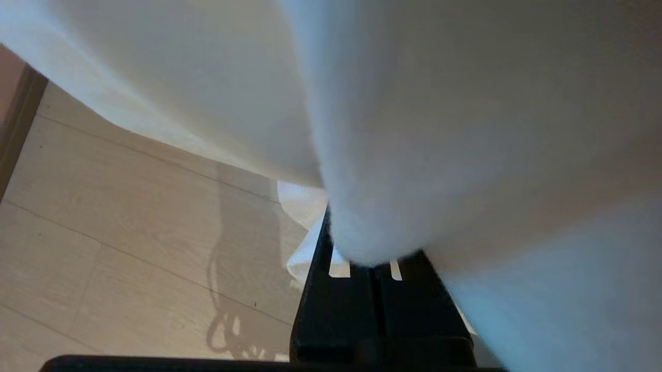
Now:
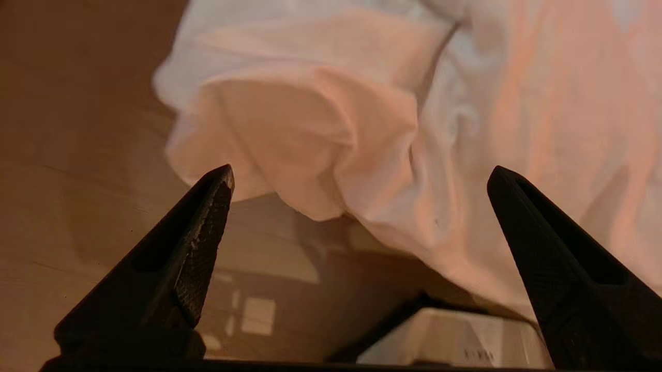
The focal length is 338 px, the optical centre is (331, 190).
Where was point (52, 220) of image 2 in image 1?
[125, 202]
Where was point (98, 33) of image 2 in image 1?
out of view
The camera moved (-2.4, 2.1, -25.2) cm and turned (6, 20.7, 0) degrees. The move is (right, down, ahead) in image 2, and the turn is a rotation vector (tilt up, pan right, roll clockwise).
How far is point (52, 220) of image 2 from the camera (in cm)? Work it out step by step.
In image 1: (125, 202)
Lens distortion: small
Corrected for the turn = (125, 202) rotated by (-6, -20.7, 0) degrees = (-107, 250)
Parallax in x = -107 − 52 = -159 px
Pixels from centre = -107 − 331 = -438 px
Depth = (focal length × move right − pixels from centre × move ahead) ÷ parallax = (338 × (-2.4) − (-438) × (-25.2)) ÷ (-159) = (-811.2 − 11037.6) ÷ (-159) = -11848.8 ÷ (-159) = 74.5 cm
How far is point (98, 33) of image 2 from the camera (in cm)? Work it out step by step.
In image 1: out of view, so can't triangulate
Depth by eye ≈ 77.6 cm
